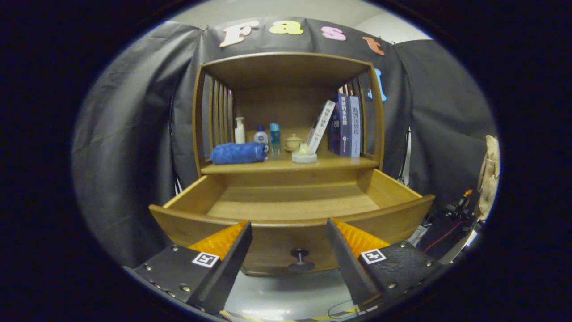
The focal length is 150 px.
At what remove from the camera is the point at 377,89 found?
12.81 inches

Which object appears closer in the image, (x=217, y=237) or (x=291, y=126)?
(x=217, y=237)

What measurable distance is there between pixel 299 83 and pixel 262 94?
0.187 m

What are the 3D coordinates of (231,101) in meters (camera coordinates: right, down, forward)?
(-0.275, -0.359, 0.599)

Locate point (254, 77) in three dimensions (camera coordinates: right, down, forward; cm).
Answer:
(-13.5, -40.7, 46.6)

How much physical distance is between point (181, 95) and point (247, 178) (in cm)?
67.3

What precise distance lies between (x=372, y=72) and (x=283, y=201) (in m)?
0.554

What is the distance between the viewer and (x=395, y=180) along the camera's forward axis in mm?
296

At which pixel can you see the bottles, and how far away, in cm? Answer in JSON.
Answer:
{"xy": [261, 136], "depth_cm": 61.4}

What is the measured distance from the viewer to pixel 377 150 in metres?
0.391

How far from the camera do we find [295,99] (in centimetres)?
65.2

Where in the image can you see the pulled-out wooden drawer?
[290,217]

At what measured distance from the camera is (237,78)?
443 mm

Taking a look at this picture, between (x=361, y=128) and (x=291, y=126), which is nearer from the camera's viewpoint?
(x=361, y=128)

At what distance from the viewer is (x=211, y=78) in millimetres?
368

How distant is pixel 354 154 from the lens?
0.491 metres

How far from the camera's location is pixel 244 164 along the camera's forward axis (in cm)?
41.9

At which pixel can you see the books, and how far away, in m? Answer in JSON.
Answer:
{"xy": [344, 125], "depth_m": 0.486}

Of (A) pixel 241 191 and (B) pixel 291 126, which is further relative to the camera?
(B) pixel 291 126

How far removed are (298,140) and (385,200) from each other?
16.45 inches

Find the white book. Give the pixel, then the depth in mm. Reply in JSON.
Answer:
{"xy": [320, 126], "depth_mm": 529}
